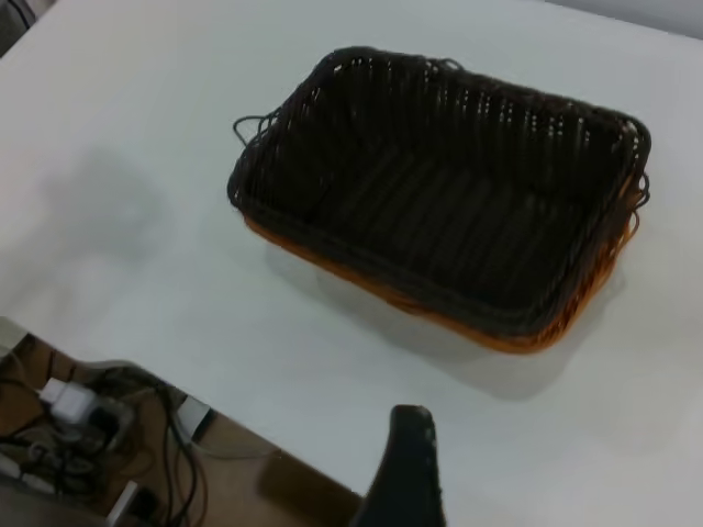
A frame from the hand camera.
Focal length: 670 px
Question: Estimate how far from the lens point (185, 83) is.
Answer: 32.2 inches

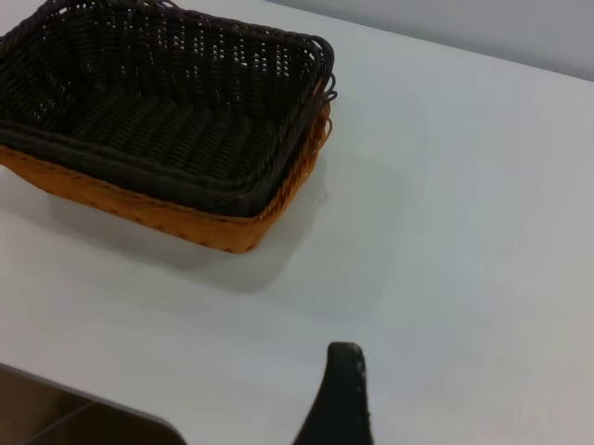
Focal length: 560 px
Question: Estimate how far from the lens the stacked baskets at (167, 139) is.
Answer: 24.1 inches

